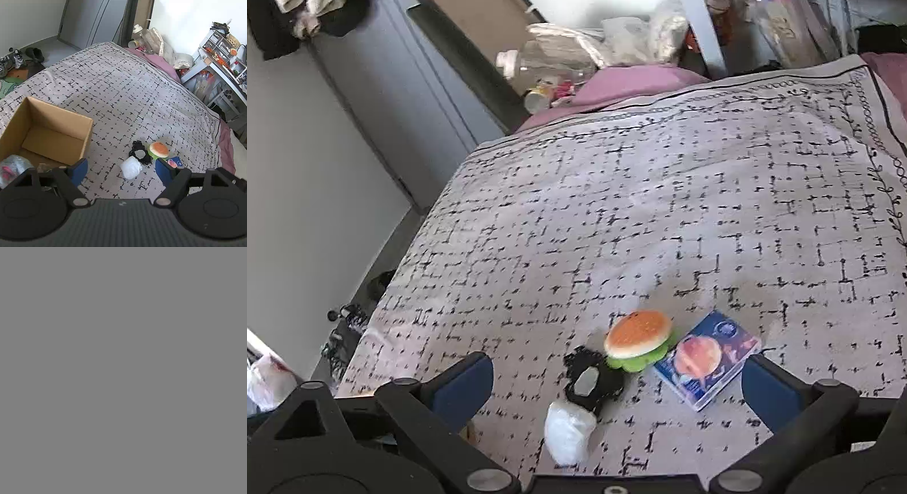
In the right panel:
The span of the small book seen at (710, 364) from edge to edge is 6.9 centimeters.
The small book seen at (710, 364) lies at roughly 29.9 centimeters from the camera.
